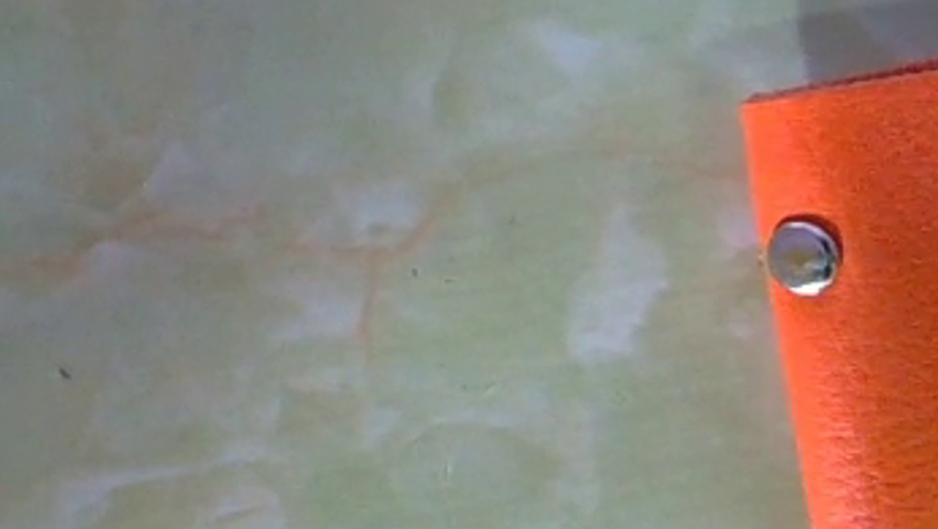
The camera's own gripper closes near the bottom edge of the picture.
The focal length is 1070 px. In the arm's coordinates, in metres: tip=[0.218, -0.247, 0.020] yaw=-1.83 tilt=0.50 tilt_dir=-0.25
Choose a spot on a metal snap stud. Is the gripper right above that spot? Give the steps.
Metal snap stud: pixel (801, 245)
Going straight down, the gripper lands at: (468, 492)
Gap right in the image ≈ 0.029 m
Gap up in the image ≈ 0.025 m
Image right, in the arm's axes = (cos(yaw), sin(yaw)) = (cos(-1.83), sin(-1.83)) = (-0.256, -0.967)
Image up, in the arm's axes = (-sin(yaw), cos(yaw)) = (0.967, -0.256)
Move = gap right × image right + gap up × image up = 0.029 × (-0.256, -0.967) + 0.025 × (0.967, -0.256) = (0.017, -0.034) m
Target = tip + move = (0.218, -0.247) + (0.017, -0.034) = (0.235, -0.281) m
Length of the move = √(0.017² + (-0.034)²) = 0.038 m
Lined up (within 0.02 m)? 0.038 ≥ 0.02, so no
